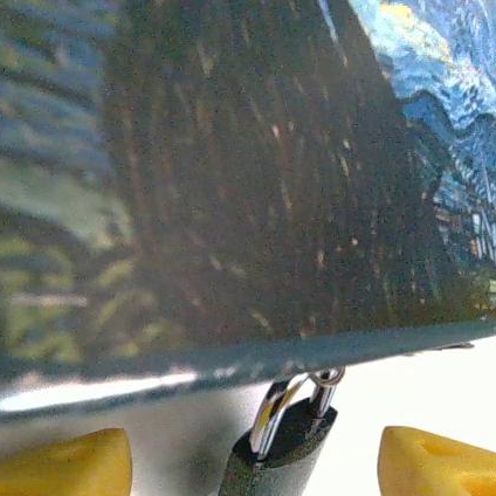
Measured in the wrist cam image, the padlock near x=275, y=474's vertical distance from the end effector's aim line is 1 centimeter down.
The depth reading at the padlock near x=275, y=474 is 10 centimeters.
